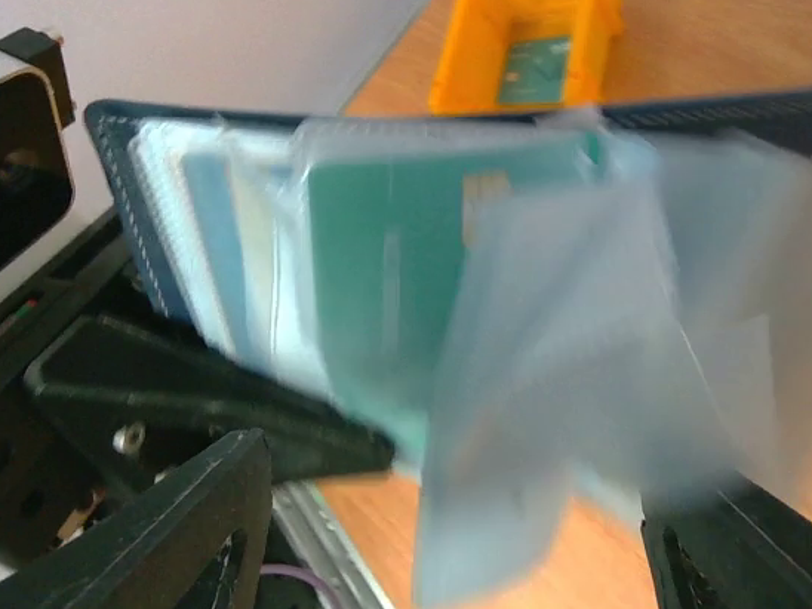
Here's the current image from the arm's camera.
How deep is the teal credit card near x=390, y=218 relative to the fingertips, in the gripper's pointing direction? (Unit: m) About 0.011 metres
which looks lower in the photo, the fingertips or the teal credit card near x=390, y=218 The fingertips
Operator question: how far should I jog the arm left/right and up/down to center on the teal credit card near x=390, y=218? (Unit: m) Left by 0.010 metres, up by 0.038 metres
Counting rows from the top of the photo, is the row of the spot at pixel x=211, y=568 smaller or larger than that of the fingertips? Larger
